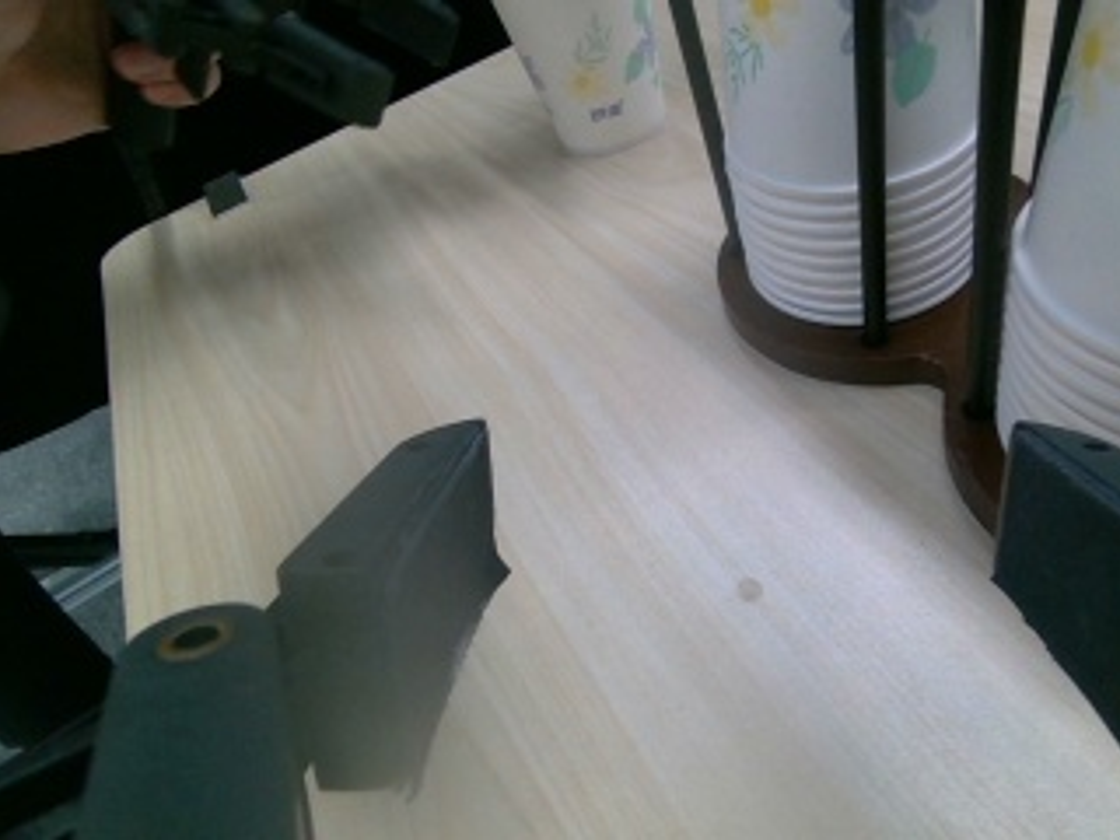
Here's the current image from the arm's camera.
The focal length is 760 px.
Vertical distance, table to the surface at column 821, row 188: 5.8 centimeters.
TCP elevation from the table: 7.9 centimeters.
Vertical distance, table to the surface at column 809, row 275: 3.0 centimeters.
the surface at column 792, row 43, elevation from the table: 9.3 centimeters.
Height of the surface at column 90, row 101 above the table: 8.3 centimeters.
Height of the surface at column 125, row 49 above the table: 9.9 centimeters.
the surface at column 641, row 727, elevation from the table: 0.0 centimeters.
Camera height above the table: 16.6 centimeters.
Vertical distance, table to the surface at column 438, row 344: 0.0 centimeters.
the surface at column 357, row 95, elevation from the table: 7.6 centimeters.
